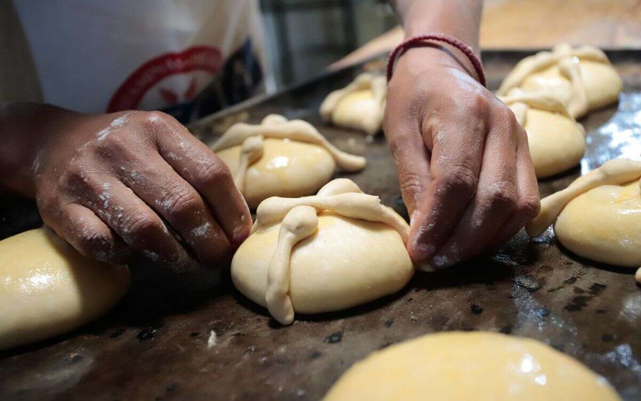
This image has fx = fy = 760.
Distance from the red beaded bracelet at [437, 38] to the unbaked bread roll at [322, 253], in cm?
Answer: I get 16.7cm.
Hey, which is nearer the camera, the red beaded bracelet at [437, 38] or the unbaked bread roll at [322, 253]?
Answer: Pretty sure it's the unbaked bread roll.
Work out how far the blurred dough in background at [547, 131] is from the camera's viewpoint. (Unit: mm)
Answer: Looks like 532mm.
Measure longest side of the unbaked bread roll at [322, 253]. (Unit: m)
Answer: around 0.097m
